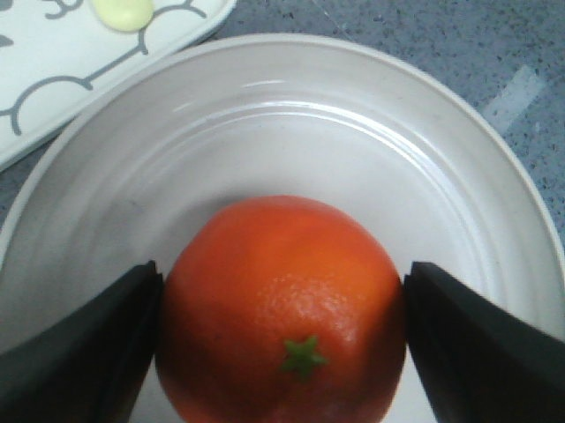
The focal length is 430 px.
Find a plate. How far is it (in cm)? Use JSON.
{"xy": [327, 119], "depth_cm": 18.1}
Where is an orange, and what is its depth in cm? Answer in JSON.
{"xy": [283, 308], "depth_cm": 9.2}
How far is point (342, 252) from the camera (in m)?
0.10
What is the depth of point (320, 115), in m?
0.18
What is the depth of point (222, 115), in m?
0.17
